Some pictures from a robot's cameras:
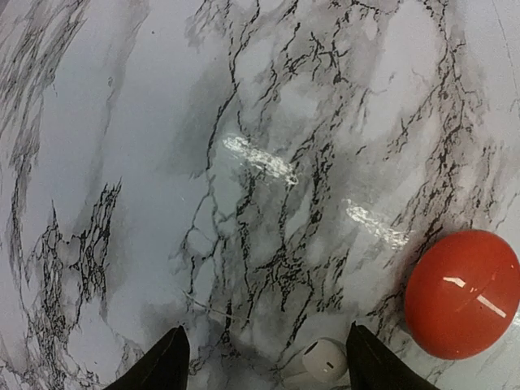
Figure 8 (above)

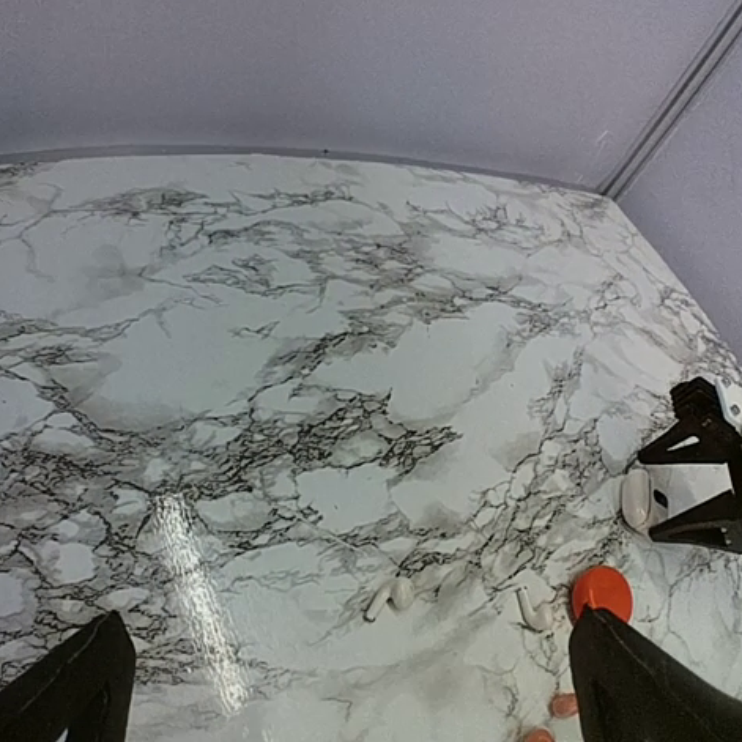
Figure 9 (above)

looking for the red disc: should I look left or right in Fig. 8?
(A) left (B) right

B

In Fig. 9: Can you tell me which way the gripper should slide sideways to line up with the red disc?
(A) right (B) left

A

